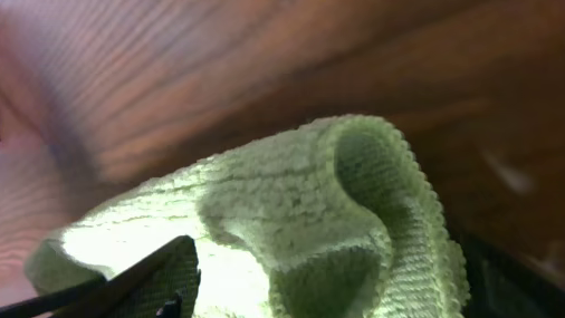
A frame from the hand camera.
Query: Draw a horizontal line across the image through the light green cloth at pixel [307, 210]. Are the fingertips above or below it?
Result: below
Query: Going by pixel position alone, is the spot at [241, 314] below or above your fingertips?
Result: below
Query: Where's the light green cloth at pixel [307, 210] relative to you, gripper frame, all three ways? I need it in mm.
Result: left: 3 mm, up: 23 mm, back: 8 mm
